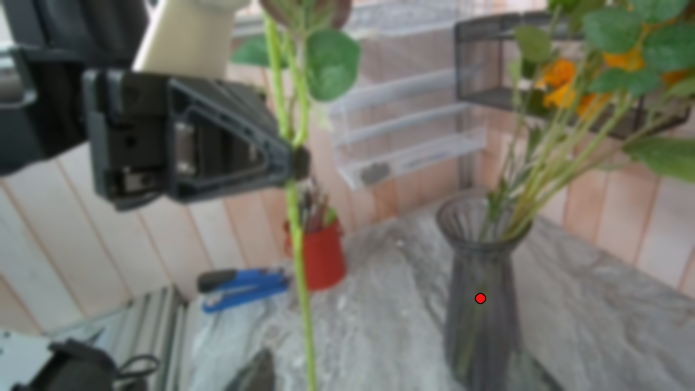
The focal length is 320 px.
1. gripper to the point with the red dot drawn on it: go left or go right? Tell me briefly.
Going by the photo, right.
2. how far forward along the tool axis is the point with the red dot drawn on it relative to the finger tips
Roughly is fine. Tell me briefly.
20 centimetres in the pointing direction.
